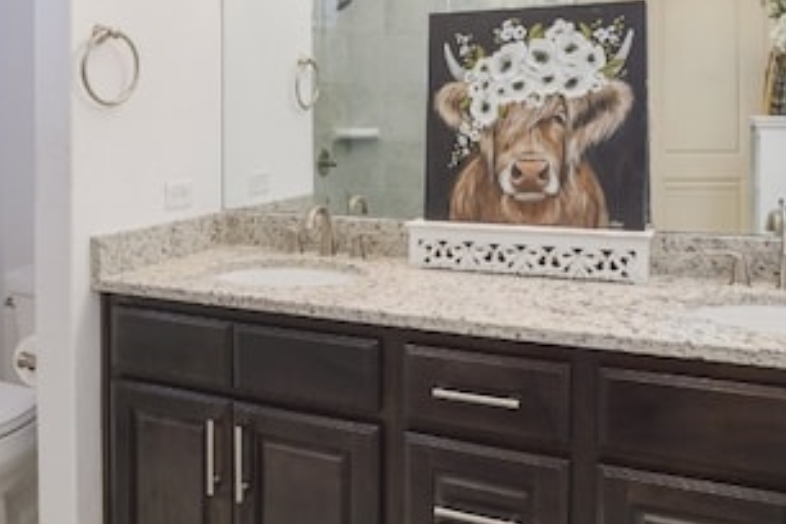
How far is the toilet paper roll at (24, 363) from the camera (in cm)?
226.8
